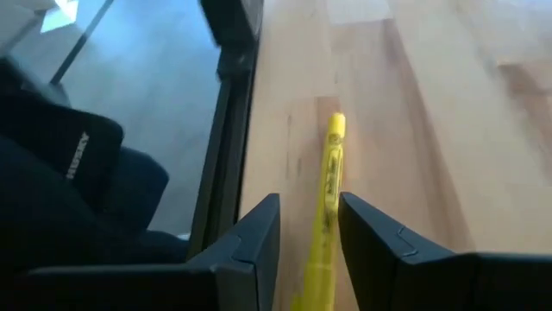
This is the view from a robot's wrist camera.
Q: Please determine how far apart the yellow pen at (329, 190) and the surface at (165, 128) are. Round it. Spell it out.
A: Fifty-one inches.
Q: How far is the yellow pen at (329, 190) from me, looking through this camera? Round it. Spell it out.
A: Five inches.
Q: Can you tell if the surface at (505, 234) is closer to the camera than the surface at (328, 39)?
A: Yes.
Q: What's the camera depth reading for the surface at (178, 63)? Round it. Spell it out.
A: Sixty-one inches.
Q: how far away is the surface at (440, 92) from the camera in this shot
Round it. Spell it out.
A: Six inches.
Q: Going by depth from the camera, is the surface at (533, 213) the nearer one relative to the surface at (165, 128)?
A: Yes.
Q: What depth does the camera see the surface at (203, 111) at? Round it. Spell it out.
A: Fifty-two inches.
